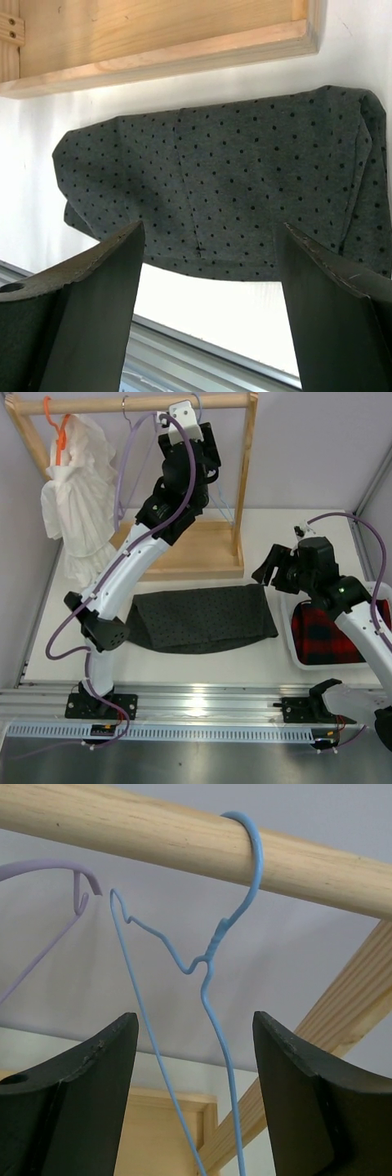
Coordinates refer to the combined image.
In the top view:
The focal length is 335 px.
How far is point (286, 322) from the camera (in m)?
0.391
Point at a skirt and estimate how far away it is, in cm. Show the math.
Location: (223, 184)
Edges: (218, 104), (226, 280)
Apparent size = sqrt((226 - 218)^2 + (280 - 104)^2) = 176 px
Real size: about 21.4 cm
Depth = focal length * real size / apparent size = 335 * 21.4 / 176 = 40.7 cm
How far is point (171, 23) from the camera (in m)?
0.456
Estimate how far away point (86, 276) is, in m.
0.083
